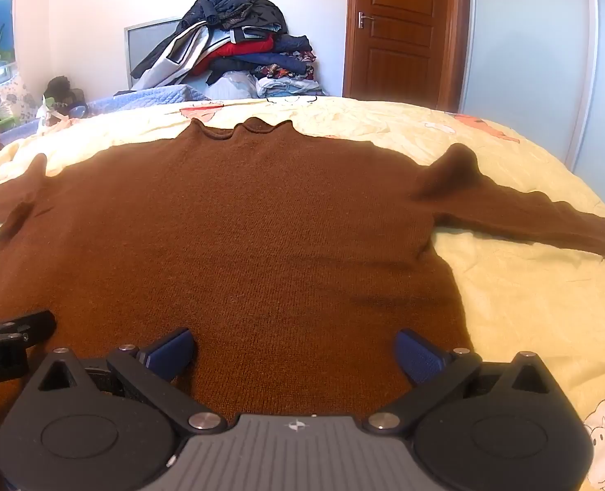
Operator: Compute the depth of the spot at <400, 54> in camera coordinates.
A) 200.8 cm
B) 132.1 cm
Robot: A
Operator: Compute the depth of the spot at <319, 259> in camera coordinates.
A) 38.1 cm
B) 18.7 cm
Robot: B
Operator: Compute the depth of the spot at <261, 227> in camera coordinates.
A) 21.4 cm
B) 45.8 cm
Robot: A
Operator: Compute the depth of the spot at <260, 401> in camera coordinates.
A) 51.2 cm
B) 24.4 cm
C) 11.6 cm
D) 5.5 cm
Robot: C
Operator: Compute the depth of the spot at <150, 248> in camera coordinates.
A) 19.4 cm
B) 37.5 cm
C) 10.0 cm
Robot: A
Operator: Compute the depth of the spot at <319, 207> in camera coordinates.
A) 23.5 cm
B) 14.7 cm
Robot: A
